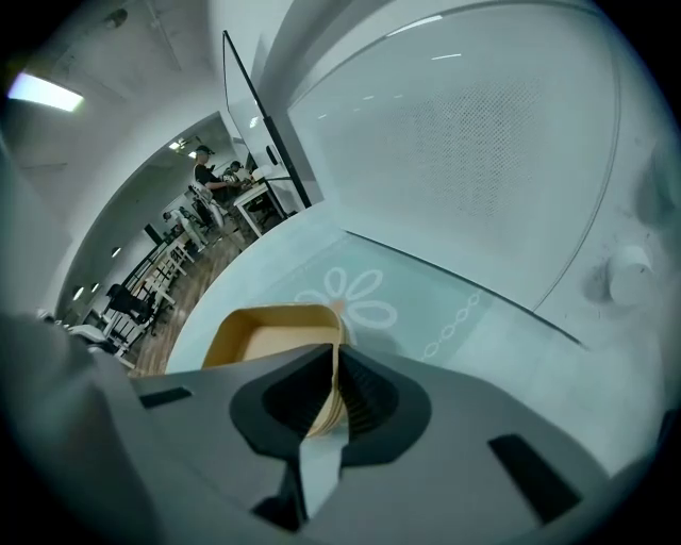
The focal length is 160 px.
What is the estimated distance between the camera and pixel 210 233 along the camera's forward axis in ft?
13.109

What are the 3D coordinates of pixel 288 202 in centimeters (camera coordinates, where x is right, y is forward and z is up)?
(-86.8, 257.6, 114.1)

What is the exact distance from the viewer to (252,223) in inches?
82.60

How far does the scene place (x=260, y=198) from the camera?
285.4cm

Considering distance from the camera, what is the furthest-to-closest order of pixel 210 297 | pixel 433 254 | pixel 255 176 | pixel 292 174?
pixel 255 176
pixel 292 174
pixel 210 297
pixel 433 254

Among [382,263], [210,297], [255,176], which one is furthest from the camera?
[255,176]

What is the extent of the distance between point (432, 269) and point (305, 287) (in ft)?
0.668

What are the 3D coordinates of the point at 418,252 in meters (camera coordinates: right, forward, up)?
(0.108, 0.206, 0.023)

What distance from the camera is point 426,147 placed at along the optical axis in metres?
0.108

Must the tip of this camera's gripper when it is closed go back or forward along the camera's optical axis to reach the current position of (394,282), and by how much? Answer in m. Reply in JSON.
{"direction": "forward", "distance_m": 0.113}

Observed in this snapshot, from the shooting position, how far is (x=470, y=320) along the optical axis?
14.5 centimetres

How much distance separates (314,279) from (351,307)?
9.6 centimetres

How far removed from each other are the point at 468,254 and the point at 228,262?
125.39 inches

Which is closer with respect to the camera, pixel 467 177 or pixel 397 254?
pixel 467 177

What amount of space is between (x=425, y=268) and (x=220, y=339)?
0.287 metres

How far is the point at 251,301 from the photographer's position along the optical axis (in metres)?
0.300

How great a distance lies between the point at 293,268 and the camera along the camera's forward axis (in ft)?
1.074

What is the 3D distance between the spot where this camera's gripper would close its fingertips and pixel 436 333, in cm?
12.3

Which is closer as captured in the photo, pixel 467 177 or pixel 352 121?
pixel 467 177

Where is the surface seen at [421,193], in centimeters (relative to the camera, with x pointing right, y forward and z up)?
(8.4, 14.5, 7.8)

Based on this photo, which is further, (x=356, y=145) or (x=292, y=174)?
(x=292, y=174)

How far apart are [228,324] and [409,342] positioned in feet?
0.705

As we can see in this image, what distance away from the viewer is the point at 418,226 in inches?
6.98

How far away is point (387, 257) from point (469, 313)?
14.6 cm

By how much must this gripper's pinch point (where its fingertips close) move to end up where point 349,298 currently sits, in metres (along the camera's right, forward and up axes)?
(0.021, 0.121, 0.011)

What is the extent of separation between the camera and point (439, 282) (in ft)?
0.631

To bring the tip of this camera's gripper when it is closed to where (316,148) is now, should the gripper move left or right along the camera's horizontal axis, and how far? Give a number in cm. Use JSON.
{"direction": "left", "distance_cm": 2.9}
